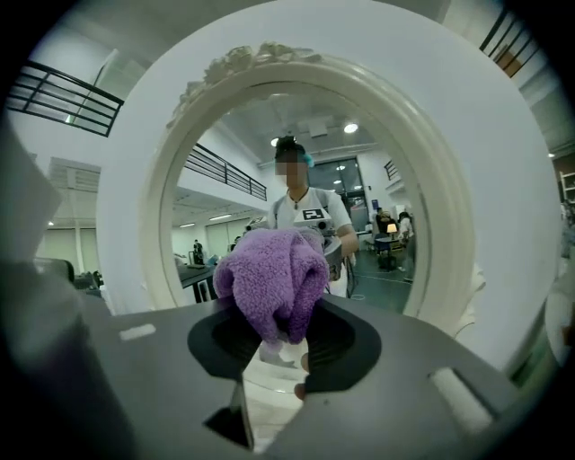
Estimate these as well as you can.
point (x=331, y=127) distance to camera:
4.2 metres
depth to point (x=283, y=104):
3.4 metres
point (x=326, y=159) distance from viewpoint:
5.4 metres
